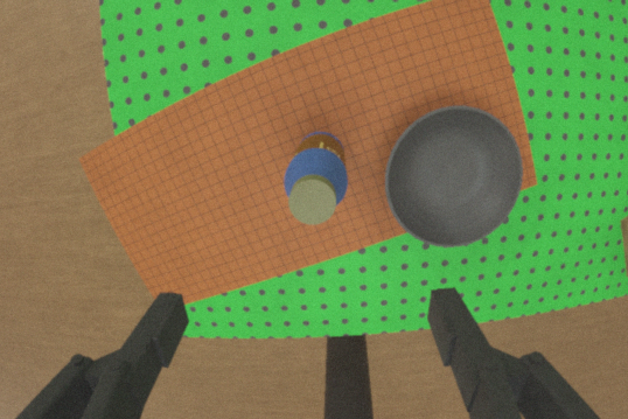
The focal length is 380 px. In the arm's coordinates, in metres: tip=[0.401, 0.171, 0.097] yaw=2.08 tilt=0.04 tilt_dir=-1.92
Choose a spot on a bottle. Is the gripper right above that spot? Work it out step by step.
Bottle: pixel (314, 188)
Going straight down, the gripper lands at: (317, 211)
Offset right in the picture ≈ -0.001 m
Offset up in the picture ≈ 0.014 m
Picture right, in the arm's axes = (cos(yaw), sin(yaw)) = (cos(2.08), sin(2.08)) = (-0.487, 0.873)
Picture up, in the arm's axes = (-sin(yaw), cos(yaw)) = (-0.873, -0.487)
Move = offset right × picture right + offset up × picture up = -0.001 × (-0.487, 0.873) + 0.014 × (-0.873, -0.487) = (-0.012, -0.008) m
New position = tip + move = (0.401, 0.171) + (-0.012, -0.008) = (0.389, 0.163) m
Length of the move = √((-0.012)² + (-0.008)²) = 0.014 m
Lined up (within 0.02 m)? 0.014 < 0.02, so yes
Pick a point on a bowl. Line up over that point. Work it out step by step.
Bowl: pixel (453, 176)
Going straight down, the gripper lands at: (317, 211)
Offset right in the picture ≈ 0.132 m
Offset up in the picture ≈ -0.018 m (measured in the arm's xy plane; from this camera angle, the point appears above the landing spot)
Picture right, in the arm's axes = (cos(yaw), sin(yaw)) = (cos(2.08), sin(2.08)) = (-0.487, 0.873)
Picture up, in the arm's axes = (-sin(yaw), cos(yaw)) = (-0.873, -0.487)
Move = offset right × picture right + offset up × picture up = 0.132 × (-0.487, 0.873) + (-0.018) × (-0.873, -0.487) = (-0.049, 0.124) m
New position = tip + move = (0.401, 0.171) + (-0.049, 0.124) = (0.352, 0.295) m
Length of the move = √((-0.049)² + 0.124²) = 0.133 m
Lined up before moving (within 0.02 m)? 0.133 ≥ 0.02, so no
